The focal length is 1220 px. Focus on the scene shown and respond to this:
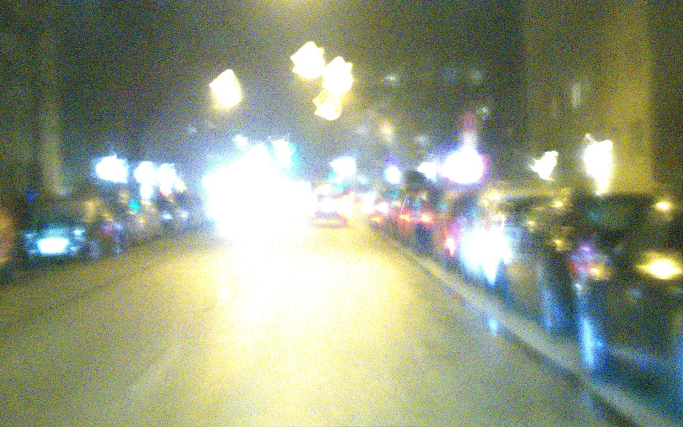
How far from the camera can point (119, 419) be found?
804 centimetres

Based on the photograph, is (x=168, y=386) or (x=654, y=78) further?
(x=654, y=78)

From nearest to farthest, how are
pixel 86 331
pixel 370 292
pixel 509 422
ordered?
pixel 509 422
pixel 86 331
pixel 370 292

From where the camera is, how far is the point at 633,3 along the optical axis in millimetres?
42276

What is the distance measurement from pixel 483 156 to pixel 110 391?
3058cm

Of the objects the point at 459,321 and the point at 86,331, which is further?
the point at 459,321

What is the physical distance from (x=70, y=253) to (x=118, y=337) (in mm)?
15356

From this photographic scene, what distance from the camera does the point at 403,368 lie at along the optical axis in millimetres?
10327

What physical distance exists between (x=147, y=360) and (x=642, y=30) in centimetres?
3367

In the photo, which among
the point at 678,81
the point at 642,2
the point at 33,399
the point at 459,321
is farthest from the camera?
the point at 642,2

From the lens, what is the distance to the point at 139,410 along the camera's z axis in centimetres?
836

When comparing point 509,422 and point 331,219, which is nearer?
point 509,422

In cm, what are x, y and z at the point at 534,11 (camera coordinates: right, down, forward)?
(1190, -1199, 7441)

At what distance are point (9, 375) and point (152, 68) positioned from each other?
5600 cm

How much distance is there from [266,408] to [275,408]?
70mm

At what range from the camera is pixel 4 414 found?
26.5 feet

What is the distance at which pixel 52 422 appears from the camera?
791 cm

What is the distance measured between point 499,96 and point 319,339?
89.1 ft

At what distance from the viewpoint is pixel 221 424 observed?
782 centimetres

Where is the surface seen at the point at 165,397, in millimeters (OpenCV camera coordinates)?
(-1278, 1377, 8982)

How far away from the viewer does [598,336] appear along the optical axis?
957cm

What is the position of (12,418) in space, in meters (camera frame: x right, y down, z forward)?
(-2.11, 1.35, 7.88)

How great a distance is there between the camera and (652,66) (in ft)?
129
